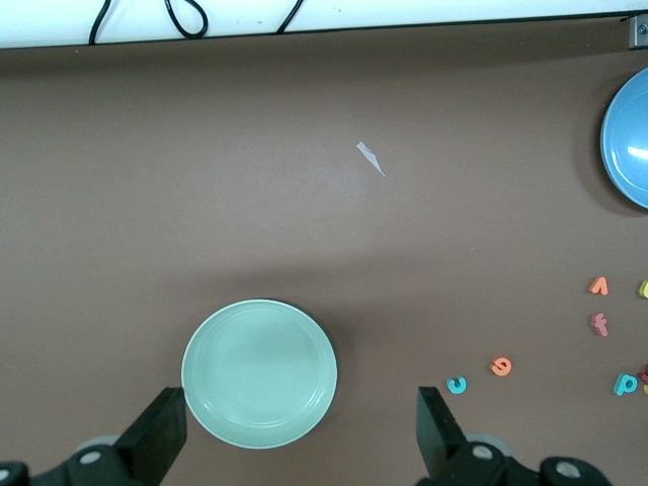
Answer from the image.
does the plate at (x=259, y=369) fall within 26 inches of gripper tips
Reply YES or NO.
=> YES
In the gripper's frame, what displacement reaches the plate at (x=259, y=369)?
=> left by 3.1 inches, down by 5.1 inches and forward by 13.6 inches
